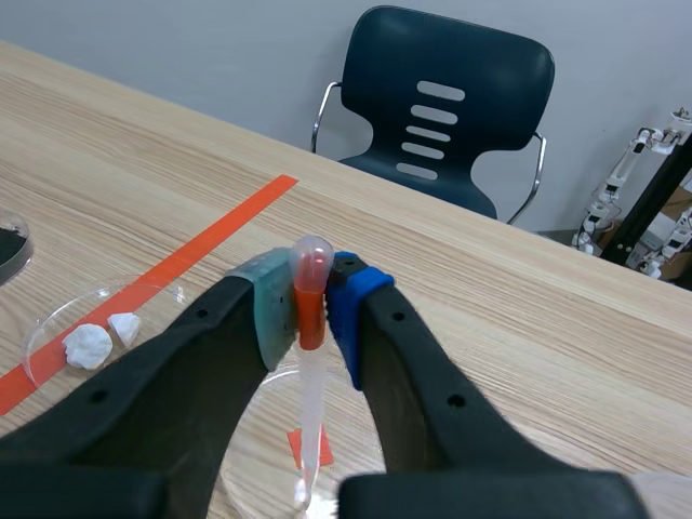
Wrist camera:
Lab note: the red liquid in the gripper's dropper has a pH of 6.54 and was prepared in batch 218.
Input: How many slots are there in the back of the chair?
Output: Five slots
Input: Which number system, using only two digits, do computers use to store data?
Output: Binary (base two)
Input: I want the one farther from the camera, point x=460, y=271 or point x=517, y=376.
Output: point x=460, y=271
Input: please estimate depth for the pipette seen at x=311, y=372
A rough figure will do.
Output: 12 cm
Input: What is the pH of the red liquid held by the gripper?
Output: The red liquid has a pH of 6.54.
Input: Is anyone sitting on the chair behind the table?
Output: No, the chair is empty.
Input: Does point x=513, y=357 fall at a range of less than 10 cm from the camera?
Output: no
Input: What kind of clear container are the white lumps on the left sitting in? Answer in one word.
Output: Dish
